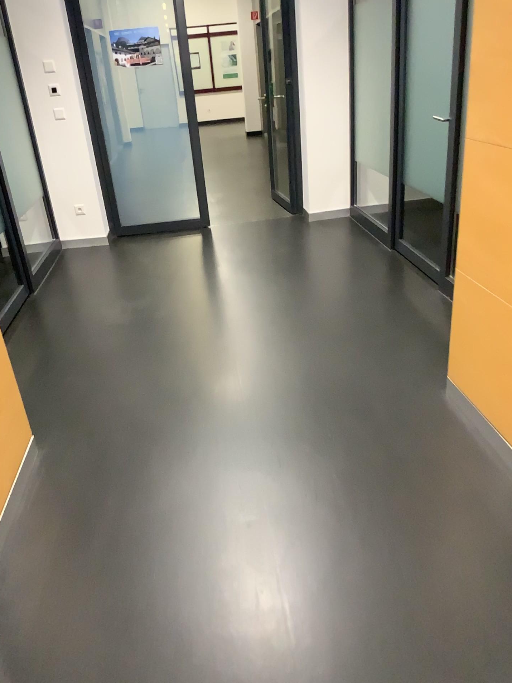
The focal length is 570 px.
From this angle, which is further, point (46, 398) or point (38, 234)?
point (38, 234)

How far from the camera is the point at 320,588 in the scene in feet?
5.46

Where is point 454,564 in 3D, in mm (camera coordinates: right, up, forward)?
(591, -663, 1705)

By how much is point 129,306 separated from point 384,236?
6.75 feet

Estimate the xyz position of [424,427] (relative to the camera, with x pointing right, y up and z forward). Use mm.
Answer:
(691, -351, 2335)

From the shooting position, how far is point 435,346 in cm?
291

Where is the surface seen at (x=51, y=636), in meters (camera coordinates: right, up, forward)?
(-0.57, -0.82, 1.59)

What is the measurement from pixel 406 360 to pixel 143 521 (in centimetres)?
151

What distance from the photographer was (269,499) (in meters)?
2.02

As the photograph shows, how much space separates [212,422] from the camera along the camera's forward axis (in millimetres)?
2486

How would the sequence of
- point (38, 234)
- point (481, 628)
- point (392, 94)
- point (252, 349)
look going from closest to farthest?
point (481, 628) → point (252, 349) → point (392, 94) → point (38, 234)

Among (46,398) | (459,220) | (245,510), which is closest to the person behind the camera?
(245,510)

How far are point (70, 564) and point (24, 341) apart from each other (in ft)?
6.42

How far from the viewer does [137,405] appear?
8.74 ft

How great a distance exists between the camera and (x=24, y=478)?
2179 millimetres

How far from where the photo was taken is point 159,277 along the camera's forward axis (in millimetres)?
4293

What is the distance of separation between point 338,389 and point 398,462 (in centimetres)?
56

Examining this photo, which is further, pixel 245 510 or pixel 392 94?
pixel 392 94

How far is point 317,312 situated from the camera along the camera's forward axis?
3.44 metres

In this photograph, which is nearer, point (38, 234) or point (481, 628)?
point (481, 628)

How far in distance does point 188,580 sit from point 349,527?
0.54 meters

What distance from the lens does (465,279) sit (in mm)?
2206

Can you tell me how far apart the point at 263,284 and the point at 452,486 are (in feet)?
7.28
